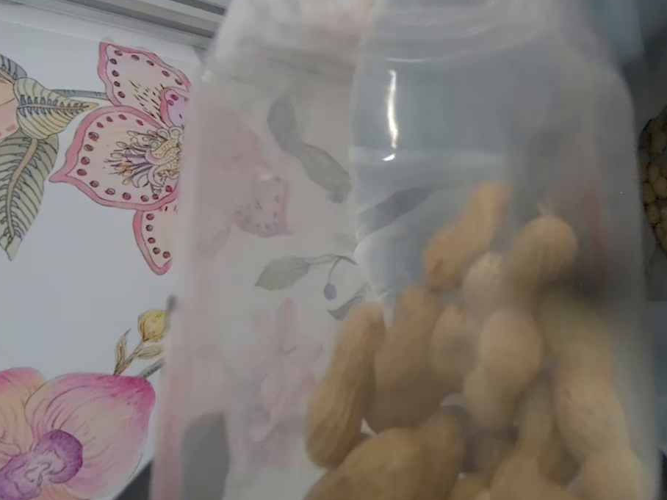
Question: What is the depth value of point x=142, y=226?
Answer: Approximately 37.6 centimetres.

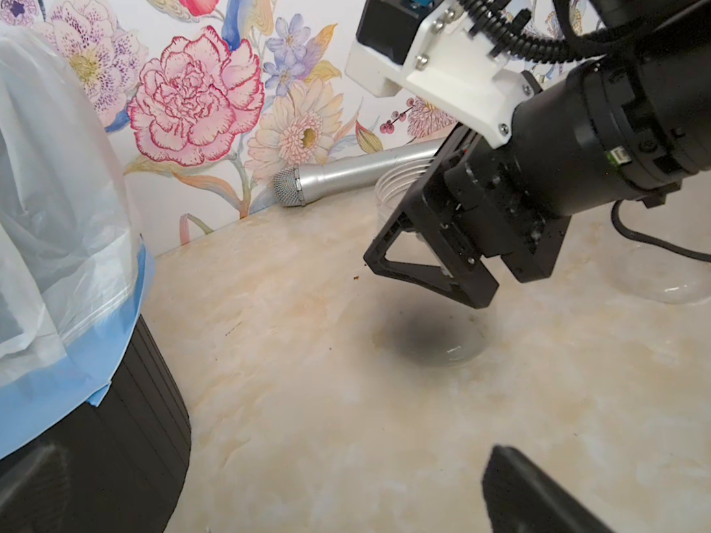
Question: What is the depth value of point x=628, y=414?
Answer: Approximately 29.7 centimetres.

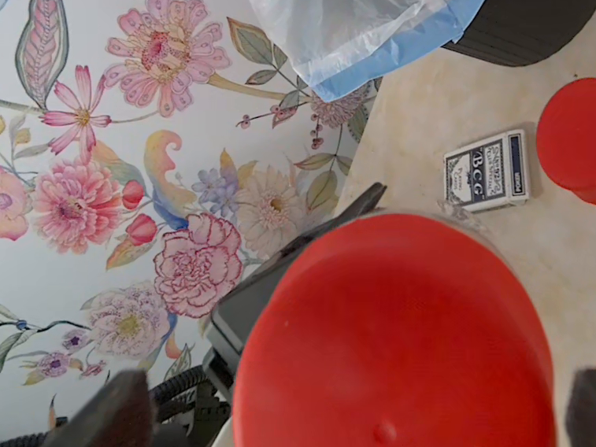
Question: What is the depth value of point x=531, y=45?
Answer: Approximately 44.8 centimetres.

